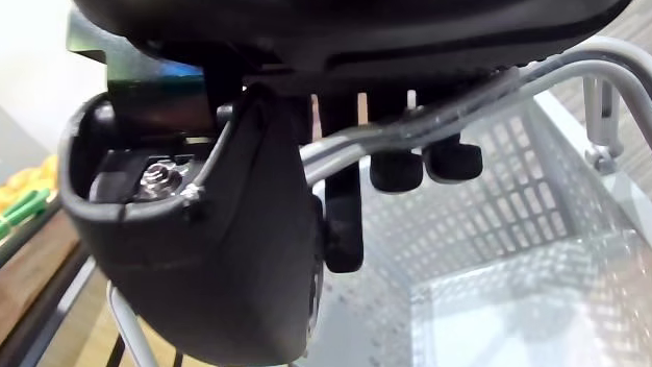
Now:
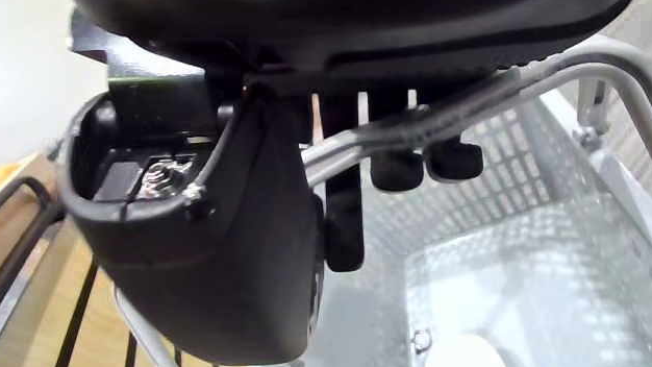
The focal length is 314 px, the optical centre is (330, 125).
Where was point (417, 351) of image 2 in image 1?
out of view
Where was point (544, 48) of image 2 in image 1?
on the gripper
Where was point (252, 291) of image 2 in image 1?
on the gripper
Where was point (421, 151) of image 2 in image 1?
on the gripper
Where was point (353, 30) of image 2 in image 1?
on the gripper
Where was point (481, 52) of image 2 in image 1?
on the gripper
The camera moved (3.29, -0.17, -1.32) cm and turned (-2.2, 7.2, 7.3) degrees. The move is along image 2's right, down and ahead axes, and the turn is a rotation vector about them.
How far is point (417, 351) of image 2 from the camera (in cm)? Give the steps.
In image 1: out of view, so can't triangulate
Depth ≈ 33.1 cm
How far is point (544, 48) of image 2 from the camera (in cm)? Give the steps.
In image 1: it moves with the camera, so can't triangulate
Depth ≈ 6.0 cm
